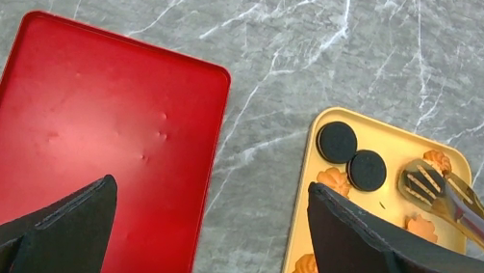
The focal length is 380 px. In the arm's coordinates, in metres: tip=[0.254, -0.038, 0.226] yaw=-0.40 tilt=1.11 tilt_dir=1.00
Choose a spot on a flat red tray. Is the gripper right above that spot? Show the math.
Flat red tray: pixel (93, 161)
Where the gripper would land: (146, 205)
Gap right in the picture ≈ -0.050 m
Gap up in the picture ≈ 0.038 m
Picture right, in the arm's axes = (cos(yaw), sin(yaw)) = (cos(-0.40), sin(-0.40)) = (0.921, -0.389)
Picture up, in the arm's axes = (-sin(yaw), cos(yaw)) = (0.389, 0.921)
Move = gap right · picture right + gap up · picture up = -0.050 · (0.921, -0.389) + 0.038 · (0.389, 0.921) = (-0.031, 0.054) m
Target = tip + move = (0.254, -0.038) + (-0.031, 0.054) = (0.223, 0.016) m
Length of the move = √((-0.031)² + 0.054²) = 0.062 m
Lined up (within 0.02 m)? 0.062 ≥ 0.02, so no
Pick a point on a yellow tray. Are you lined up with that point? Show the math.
Yellow tray: pixel (391, 135)
Where the gripper would land: (146, 205)
Gap right in the picture ≈ 0.274 m
Gap up in the picture ≈ 0.087 m
Picture right, in the arm's axes = (cos(yaw), sin(yaw)) = (cos(-0.40), sin(-0.40)) = (0.921, -0.389)
Picture up, in the arm's axes = (-sin(yaw), cos(yaw)) = (0.389, 0.921)
Move = gap right · picture right + gap up · picture up = 0.274 · (0.921, -0.389) + 0.087 · (0.389, 0.921) = (0.286, -0.026) m
Target = tip + move = (0.254, -0.038) + (0.286, -0.026) = (0.540, -0.064) m
Length of the move = √(0.286² + (-0.026)²) = 0.287 m
Lined up (within 0.02 m)? 0.287 ≥ 0.02, so no
